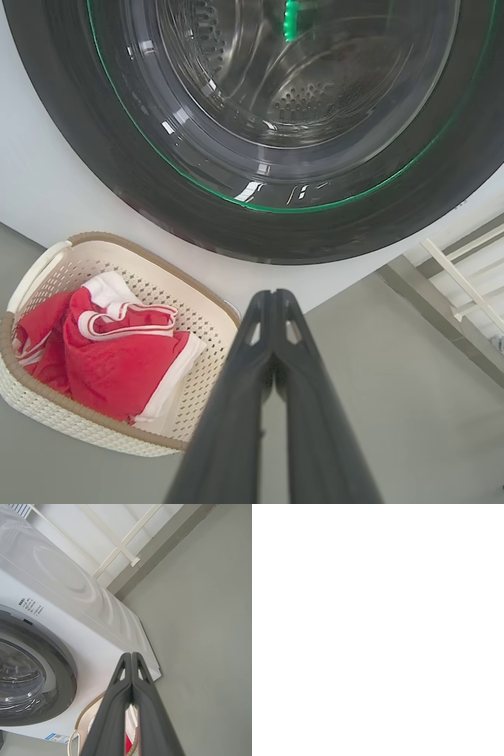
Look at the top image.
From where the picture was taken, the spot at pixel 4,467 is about 38 cm away.
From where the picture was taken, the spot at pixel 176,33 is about 36 cm away.
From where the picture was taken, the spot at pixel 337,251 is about 43 cm away.
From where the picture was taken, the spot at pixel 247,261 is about 50 cm away.
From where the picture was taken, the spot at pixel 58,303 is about 43 cm away.
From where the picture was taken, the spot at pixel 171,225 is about 45 cm away.
